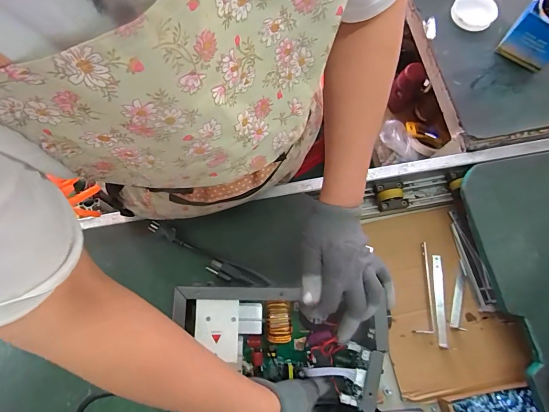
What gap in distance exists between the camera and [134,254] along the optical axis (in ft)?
1.871

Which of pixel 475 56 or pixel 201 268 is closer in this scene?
pixel 201 268

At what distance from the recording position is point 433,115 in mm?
1078

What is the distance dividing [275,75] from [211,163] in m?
0.084

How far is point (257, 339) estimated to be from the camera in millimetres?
468

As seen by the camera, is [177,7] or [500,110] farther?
[500,110]

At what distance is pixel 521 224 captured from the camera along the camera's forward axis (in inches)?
25.80

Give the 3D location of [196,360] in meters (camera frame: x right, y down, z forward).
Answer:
(-0.074, 0.144, 0.331)

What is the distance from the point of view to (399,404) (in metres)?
0.630

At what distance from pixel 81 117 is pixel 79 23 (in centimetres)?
5.5

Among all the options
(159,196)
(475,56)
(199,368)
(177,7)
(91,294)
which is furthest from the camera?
(475,56)

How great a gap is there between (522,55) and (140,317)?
2.634 feet

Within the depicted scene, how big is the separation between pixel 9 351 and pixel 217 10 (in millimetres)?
634

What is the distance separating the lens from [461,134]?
682 millimetres

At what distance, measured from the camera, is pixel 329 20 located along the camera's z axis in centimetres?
25.0

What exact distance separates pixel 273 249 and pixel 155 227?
0.203 metres

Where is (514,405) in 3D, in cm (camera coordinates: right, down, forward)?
(38.1, 31.8, 60.3)

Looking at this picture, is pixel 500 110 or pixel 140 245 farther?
pixel 500 110

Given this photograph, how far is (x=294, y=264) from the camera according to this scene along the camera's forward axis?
1.909ft

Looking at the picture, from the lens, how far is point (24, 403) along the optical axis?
0.528 metres

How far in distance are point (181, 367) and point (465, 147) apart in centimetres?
62.5

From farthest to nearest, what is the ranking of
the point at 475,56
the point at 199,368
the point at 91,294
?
the point at 475,56 → the point at 199,368 → the point at 91,294

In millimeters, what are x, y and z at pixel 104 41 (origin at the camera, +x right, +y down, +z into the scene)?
(-81, -78, 159)
